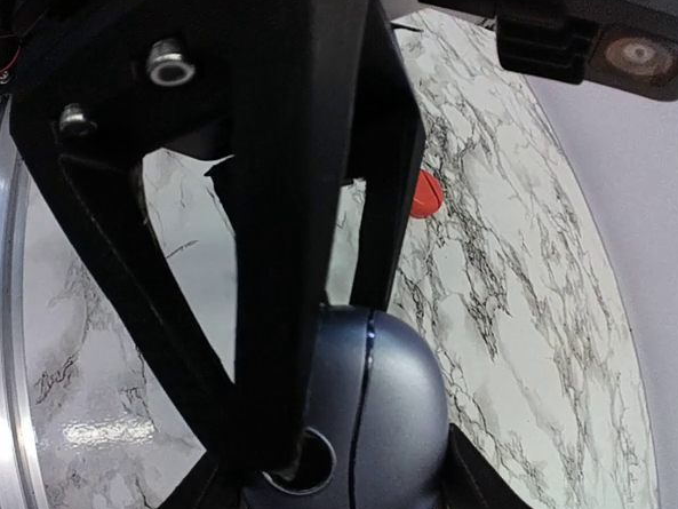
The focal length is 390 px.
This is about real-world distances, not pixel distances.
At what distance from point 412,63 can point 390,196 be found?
17.71 inches

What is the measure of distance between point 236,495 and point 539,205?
51.2 centimetres

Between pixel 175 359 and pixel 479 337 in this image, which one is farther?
pixel 479 337

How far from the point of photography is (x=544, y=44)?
6.9 centimetres

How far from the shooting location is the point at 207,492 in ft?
0.207

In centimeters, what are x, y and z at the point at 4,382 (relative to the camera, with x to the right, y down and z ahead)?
(-22.0, 8.6, 18.5)

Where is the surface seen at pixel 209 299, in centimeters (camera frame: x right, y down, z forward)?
(-9.1, 3.2, 26.8)

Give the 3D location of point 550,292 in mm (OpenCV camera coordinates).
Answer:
(251, 46, 421)

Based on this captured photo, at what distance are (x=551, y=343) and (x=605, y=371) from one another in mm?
127

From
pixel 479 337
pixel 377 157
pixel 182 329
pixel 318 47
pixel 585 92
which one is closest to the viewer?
pixel 318 47

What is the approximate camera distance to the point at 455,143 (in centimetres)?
44.4

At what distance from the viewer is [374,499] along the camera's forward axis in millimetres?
70

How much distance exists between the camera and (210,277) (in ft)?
0.899

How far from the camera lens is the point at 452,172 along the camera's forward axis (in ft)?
1.383

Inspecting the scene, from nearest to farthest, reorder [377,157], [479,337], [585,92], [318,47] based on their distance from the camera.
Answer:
1. [318,47]
2. [377,157]
3. [479,337]
4. [585,92]

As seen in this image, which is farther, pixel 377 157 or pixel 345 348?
pixel 377 157

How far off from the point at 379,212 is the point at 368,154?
0.053 ft

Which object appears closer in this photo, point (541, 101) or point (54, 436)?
point (54, 436)

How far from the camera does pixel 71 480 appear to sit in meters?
0.183

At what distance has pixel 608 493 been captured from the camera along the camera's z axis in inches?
13.99

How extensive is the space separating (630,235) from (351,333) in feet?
2.055

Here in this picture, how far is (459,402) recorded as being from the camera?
1.045ft

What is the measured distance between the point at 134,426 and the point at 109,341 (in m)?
0.058
